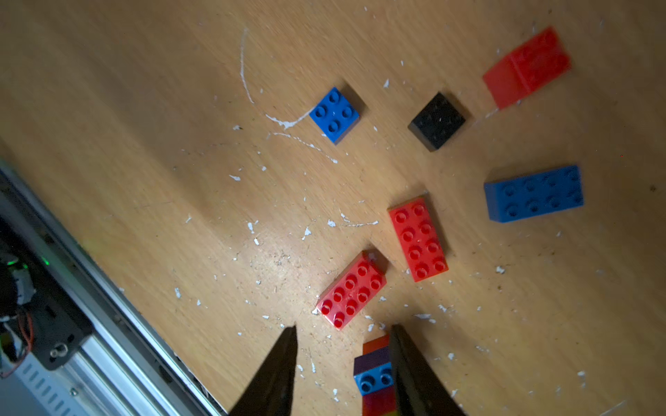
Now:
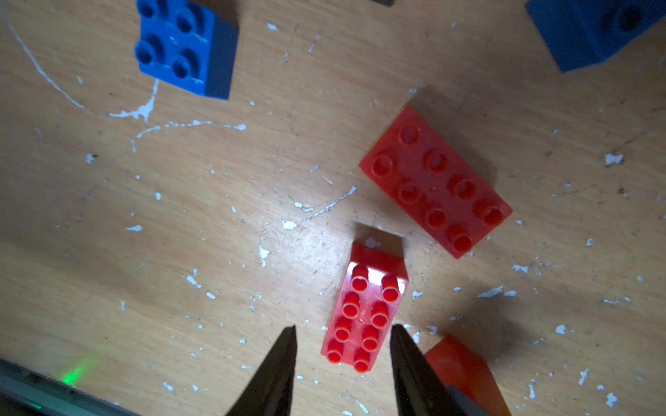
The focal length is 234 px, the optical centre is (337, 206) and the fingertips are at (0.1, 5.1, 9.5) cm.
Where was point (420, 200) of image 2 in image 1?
[411, 242]
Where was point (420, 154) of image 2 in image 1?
[420, 221]
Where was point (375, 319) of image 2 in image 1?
[359, 297]
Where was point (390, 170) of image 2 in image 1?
[403, 221]
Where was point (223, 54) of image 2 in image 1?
[347, 127]
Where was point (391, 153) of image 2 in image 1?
[406, 214]
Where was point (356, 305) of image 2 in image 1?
[353, 283]
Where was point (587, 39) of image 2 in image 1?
[498, 211]
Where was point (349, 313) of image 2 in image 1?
[346, 286]
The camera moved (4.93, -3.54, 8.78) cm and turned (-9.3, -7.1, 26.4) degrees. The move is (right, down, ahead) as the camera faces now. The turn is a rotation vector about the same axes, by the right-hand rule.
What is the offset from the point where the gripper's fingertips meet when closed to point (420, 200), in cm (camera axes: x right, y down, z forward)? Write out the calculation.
Same point in image 1: (411, 242)
Lens distortion: small, but non-square pixels can throw off triangulation
Depth ≈ 10.3 cm
Right of the camera = (x - centre x) × depth / focal length = (420 - 337) × 10.3 / 234 = 3.7 cm
Down from the camera = (y - centre y) × depth / focal length = (200 - 206) × 10.3 / 234 = -0.3 cm
From the fingertips = (right, down, depth) - fingertips = (3.7, -0.3, 10.3) - (0.1, 5.1, 9.5) = (3.6, -5.4, 0.8) cm
Is that point where the fingertips would close? no
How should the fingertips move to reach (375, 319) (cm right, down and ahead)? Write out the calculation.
Same point in image 1: (359, 297)
Lens distortion: small
Corrected for the turn = (359, 297) rotated by (9.3, 7.1, -26.4) degrees = (416, 234)
Parallax in y = 234 - 319 = -85 px
Pixels from centre = 234 - 206 = 28 px
Depth = (focal length × move down - pixels from centre × move ahead) / parallax = (234 × (-3.54) - 28 × 8.78) / (-85) = (-828.36 - 245.84) / (-85) = -1074.2 / (-85) = 12.6 cm
Right of the camera ≈ 2.1 cm
Down from the camera ≈ 5.7 cm
From the fingertips = (right, down, depth) - fingertips = (2.1, 5.7, 12.6) - (0.1, 5.1, 9.5) = (2.0, 0.6, 3.1) cm
Is that point where the fingertips would close? no
